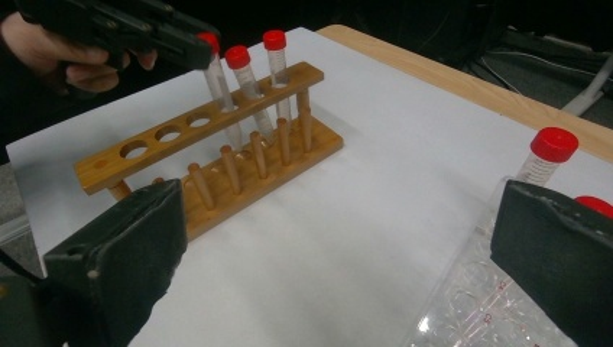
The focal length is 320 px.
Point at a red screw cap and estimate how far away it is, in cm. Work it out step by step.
Location: (554, 145)
Endpoints: (545, 159), (564, 130)
Size in the image = √((564 − 545)² + (159 − 130)²) = 35 px
Physical size ≈ 2.0 cm
Depth = focal length × physical size ÷ size in the image = 320 × 2.0 ÷ 35 = 18.3 cm
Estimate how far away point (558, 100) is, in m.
1.43
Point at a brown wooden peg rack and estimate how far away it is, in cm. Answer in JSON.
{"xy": [226, 184], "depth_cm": 32.1}
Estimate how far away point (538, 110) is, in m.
0.43
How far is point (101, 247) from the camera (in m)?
0.06
